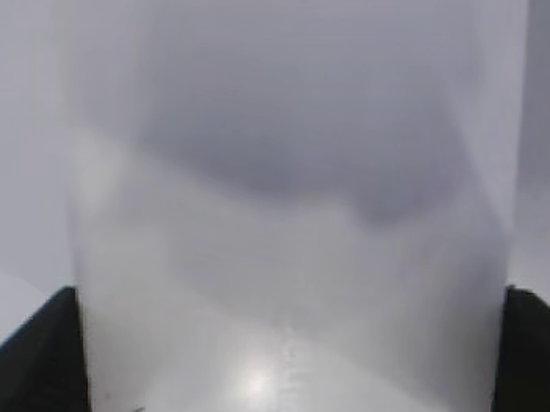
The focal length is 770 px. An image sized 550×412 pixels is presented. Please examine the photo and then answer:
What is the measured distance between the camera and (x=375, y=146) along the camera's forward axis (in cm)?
10.5

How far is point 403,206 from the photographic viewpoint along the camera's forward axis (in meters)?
0.108

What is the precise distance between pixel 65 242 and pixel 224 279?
96mm

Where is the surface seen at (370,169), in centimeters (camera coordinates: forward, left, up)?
(10.6, -1.3, 0.5)

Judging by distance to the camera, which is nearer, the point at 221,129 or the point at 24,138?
the point at 221,129

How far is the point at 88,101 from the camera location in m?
0.104

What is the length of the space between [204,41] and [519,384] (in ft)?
0.202

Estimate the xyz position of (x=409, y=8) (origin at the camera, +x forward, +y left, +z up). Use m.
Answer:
(0.100, -0.018, 0.026)

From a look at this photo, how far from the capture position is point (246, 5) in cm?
10.0

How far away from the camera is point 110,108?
0.104 meters

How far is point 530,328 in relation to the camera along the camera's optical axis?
101 millimetres

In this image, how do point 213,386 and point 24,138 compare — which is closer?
point 213,386

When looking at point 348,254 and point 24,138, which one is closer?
point 348,254

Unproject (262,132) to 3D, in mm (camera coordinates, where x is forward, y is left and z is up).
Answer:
(104, 2, 10)

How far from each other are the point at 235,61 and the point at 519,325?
2.03 inches

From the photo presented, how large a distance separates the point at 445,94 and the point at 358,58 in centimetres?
1.3

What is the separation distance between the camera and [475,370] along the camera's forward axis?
0.119m

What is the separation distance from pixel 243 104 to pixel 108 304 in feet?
0.117

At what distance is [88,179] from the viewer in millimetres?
107

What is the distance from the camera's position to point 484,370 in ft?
0.382

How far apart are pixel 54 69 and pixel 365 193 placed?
0.100 metres
